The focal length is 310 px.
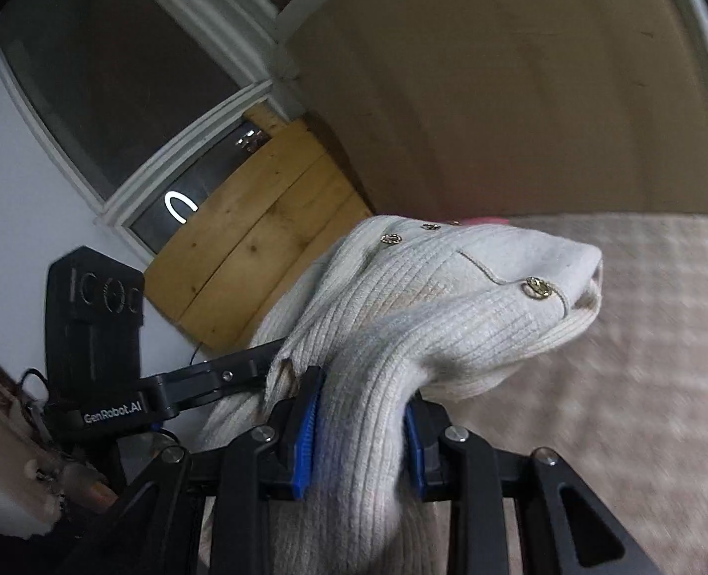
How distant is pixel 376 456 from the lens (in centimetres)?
7.3

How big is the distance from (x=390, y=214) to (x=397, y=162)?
0.10 meters

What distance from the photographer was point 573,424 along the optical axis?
164 millimetres

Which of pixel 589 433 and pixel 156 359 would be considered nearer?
pixel 589 433

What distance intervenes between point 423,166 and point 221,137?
1.193 ft

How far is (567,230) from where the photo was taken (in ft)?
0.94

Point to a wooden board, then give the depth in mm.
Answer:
[258,233], 453 mm

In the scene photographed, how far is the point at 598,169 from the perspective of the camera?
243 millimetres

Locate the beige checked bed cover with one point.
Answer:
(657, 362)

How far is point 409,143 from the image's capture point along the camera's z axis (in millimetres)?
400

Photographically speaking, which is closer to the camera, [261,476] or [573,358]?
[261,476]

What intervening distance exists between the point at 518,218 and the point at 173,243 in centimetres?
49.0

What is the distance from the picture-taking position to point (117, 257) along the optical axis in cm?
36.9

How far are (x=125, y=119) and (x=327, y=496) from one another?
626 mm

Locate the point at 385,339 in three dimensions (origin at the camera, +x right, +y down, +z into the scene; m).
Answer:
(0.010, 0.016, 0.096)

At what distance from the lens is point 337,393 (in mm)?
92

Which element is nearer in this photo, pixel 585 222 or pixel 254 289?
pixel 585 222

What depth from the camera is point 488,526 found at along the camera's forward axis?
0.04 meters

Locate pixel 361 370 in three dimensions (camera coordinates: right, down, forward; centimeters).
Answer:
(0.2, 2.6, 9.2)
